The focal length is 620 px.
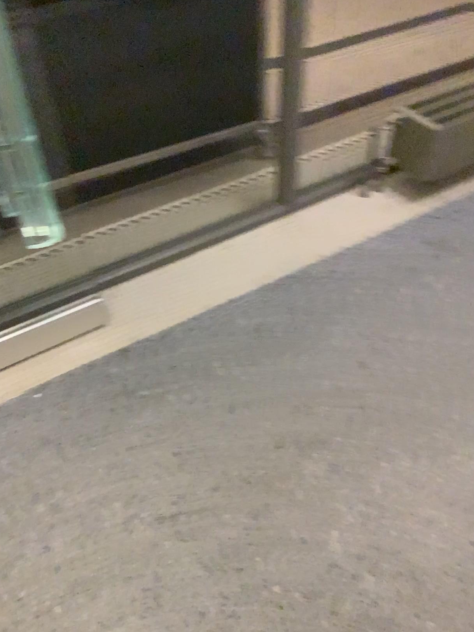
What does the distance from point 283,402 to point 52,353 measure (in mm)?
678

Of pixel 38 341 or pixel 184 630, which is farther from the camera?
pixel 38 341

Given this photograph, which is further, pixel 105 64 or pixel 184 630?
pixel 105 64

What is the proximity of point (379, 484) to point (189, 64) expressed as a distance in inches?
58.1

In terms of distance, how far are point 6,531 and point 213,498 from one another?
477 millimetres

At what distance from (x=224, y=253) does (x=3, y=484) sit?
3.32ft

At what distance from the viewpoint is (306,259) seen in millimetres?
2058

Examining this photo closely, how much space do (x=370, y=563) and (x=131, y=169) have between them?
1.72 m

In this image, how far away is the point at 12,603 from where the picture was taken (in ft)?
4.26

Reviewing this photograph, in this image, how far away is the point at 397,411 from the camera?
1.61 metres

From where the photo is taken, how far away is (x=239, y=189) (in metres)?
2.39

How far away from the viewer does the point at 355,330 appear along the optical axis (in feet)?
5.98

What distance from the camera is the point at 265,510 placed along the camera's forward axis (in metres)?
1.43

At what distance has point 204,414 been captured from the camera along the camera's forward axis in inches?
63.9

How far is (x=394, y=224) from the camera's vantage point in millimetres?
2183

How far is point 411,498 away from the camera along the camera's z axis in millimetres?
1441

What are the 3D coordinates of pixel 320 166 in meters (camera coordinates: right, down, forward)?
(0.34, -0.60, 2.47)

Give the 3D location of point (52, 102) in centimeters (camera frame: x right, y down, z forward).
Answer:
(-60, -69, 199)

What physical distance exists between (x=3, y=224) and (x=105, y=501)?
1257 millimetres

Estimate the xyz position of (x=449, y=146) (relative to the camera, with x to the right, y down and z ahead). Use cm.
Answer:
(73, -59, 213)

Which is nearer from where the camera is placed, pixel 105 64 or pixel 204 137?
pixel 105 64

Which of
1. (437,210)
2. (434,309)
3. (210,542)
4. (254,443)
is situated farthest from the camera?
(437,210)

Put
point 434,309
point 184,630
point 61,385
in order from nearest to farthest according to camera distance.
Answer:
1. point 184,630
2. point 61,385
3. point 434,309
